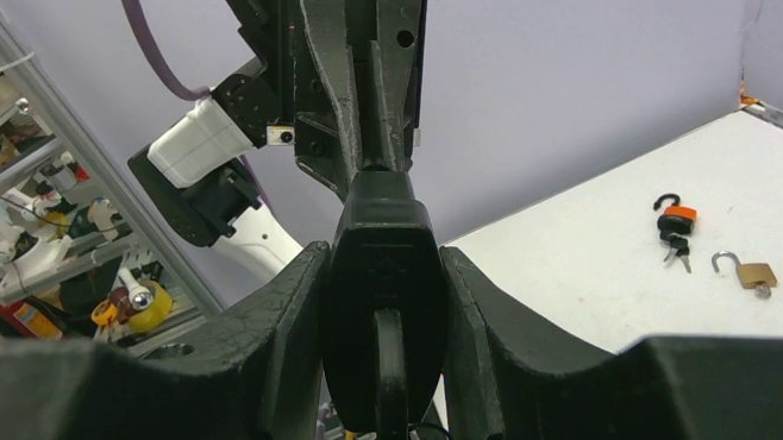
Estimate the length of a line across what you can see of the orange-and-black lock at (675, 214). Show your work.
Real size ≈ 5.5 cm
Edge pixels: (657, 220), (693, 210)
Size in pixels = √((693 − 657)² + (220 − 210)²) = 37 px
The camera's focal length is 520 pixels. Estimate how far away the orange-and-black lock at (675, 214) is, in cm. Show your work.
Depth = focal length × real size ÷ size in pixels = 520 × 5.5 ÷ 37 = 77.3 cm
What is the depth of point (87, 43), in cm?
65.0
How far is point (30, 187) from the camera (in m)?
1.189
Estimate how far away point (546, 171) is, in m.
0.936
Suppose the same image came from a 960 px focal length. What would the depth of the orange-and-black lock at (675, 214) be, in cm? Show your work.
Depth = focal length × real size ÷ size in pixels = 960 × 5.5 ÷ 37 = 142.7 cm
